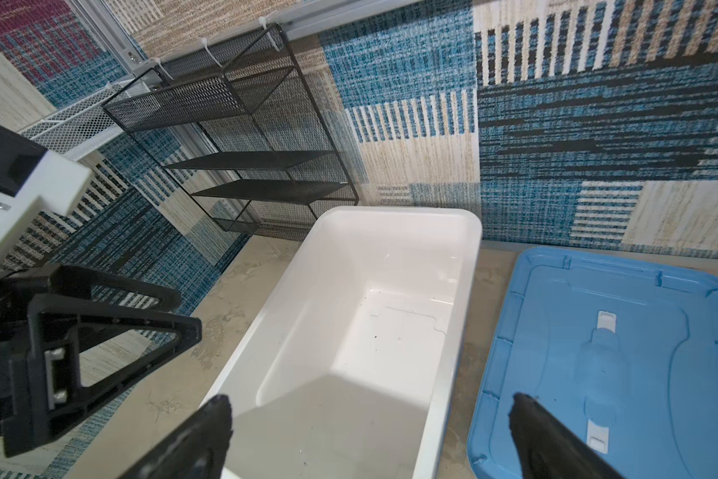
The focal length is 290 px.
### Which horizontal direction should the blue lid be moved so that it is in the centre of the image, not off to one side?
Left

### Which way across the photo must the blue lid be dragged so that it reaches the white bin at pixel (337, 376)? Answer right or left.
Left

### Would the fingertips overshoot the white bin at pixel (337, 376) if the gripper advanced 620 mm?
Yes

